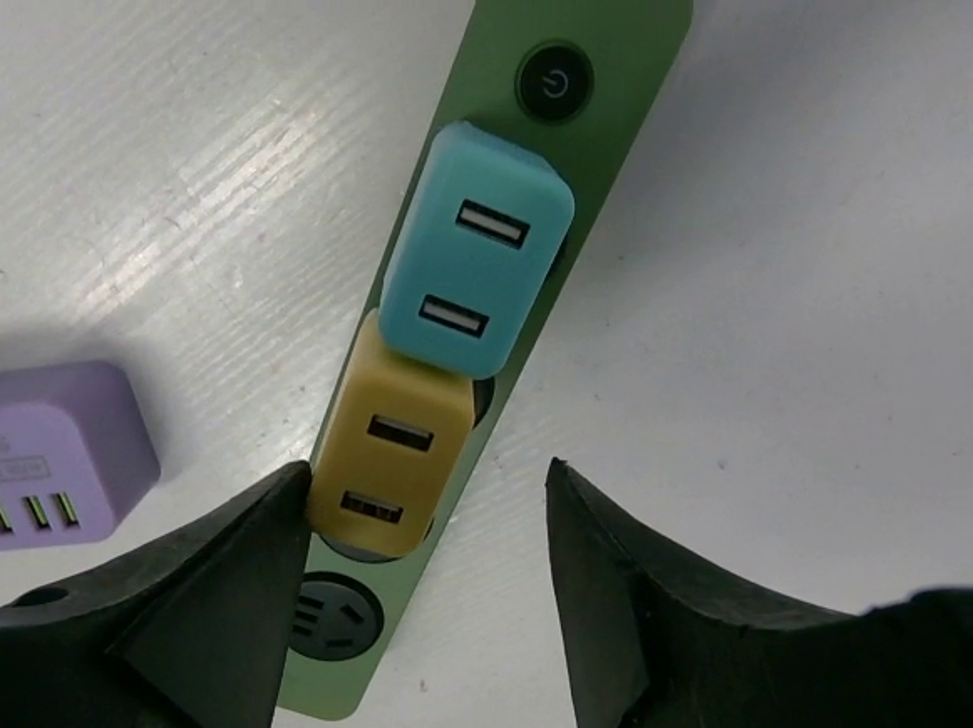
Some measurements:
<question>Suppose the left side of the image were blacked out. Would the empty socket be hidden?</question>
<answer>yes</answer>
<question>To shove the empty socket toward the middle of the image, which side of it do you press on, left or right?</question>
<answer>left</answer>
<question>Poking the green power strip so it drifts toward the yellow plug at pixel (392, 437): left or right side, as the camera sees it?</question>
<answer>right</answer>
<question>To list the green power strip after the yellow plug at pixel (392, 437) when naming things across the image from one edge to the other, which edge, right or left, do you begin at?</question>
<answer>left</answer>
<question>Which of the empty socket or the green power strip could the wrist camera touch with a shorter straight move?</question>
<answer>the green power strip</answer>
